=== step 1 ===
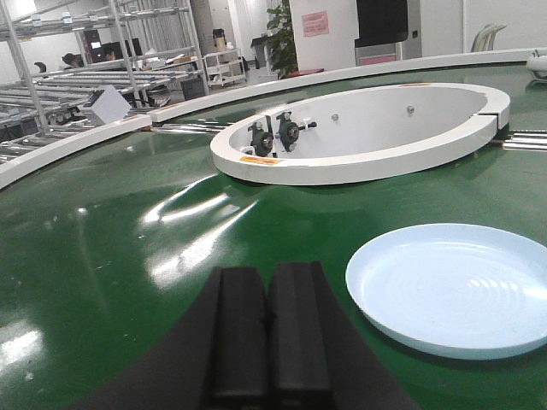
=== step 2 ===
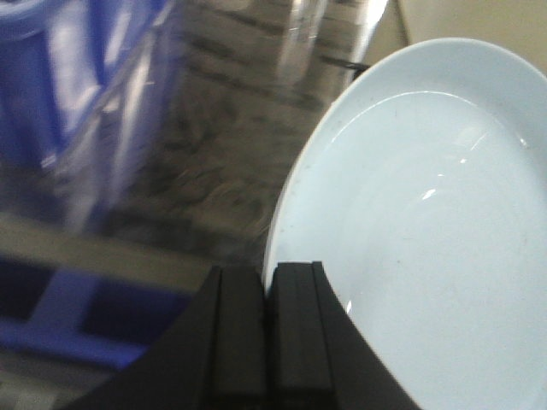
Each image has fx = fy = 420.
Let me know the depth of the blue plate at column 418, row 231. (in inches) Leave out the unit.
6.6
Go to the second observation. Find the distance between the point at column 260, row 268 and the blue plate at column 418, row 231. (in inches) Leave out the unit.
5.4
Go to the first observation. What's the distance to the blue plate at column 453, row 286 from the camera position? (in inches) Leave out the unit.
14.7
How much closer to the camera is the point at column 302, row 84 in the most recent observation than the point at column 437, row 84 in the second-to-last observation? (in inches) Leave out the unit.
18.3
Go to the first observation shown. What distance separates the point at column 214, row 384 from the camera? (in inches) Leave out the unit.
3.1
